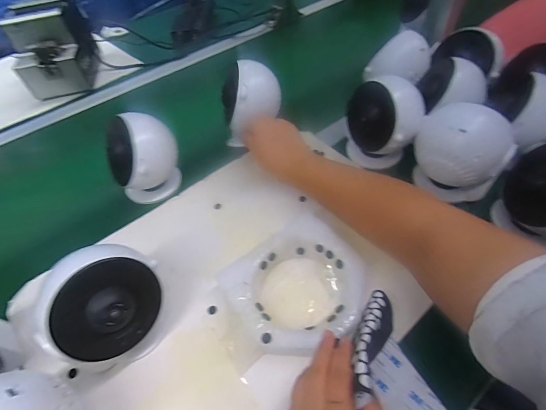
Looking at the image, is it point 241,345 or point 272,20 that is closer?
point 241,345

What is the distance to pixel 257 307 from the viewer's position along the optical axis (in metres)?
0.331

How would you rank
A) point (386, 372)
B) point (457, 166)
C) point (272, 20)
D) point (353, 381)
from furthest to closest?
point (272, 20) > point (457, 166) > point (386, 372) > point (353, 381)

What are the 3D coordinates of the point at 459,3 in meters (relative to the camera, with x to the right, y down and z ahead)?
(0.322, -0.346, 0.535)

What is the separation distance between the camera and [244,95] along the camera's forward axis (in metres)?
0.449

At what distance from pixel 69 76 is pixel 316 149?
571mm

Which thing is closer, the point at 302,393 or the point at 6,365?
the point at 302,393

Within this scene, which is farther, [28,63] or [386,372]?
[28,63]

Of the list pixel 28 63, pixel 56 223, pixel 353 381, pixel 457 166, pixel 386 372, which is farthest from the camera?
pixel 56 223

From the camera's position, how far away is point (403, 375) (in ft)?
1.011

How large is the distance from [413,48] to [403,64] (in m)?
0.026

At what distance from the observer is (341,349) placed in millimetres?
256

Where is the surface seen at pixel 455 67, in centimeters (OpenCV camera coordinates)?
(25.4, -19.1, 43.2)

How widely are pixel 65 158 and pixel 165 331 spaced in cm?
111.4

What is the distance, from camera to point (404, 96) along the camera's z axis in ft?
1.439

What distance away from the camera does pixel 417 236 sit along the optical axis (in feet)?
0.965

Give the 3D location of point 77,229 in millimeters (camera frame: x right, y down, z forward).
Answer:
(-811, 102, 1286)

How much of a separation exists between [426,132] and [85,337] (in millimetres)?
442

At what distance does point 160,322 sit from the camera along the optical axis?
365mm

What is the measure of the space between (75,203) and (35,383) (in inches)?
47.04

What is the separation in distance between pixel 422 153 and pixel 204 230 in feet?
1.045

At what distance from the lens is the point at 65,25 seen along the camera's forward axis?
25.67 inches

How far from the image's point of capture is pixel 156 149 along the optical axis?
0.436 meters
